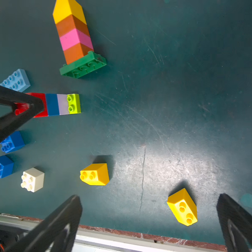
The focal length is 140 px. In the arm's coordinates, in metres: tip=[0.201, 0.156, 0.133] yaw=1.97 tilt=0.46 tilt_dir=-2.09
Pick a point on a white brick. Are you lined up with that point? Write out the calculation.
White brick: pixel (32, 179)
Going straight down, the gripper lands at: (170, 151)
Error right in the image ≈ -0.267 m
Error up in the image ≈ -0.071 m
Image right, in the arm's axes = (cos(yaw), sin(yaw)) = (cos(1.97), sin(1.97)) = (-0.389, 0.921)
Image up, in the arm's axes = (-sin(yaw), cos(yaw)) = (-0.921, -0.389)
Move = error right * image right + error up * image up = -0.267 * (-0.389, 0.921) + (-0.071) * (-0.921, -0.389) = (0.169, -0.218) m
Target = tip + move = (0.201, 0.156) + (0.169, -0.218) = (0.370, -0.062) m
Length of the move = sqrt(0.169^2 + (-0.218)^2) = 0.276 m
Lined up (within 0.02 m)? 0.276 >= 0.02, so no
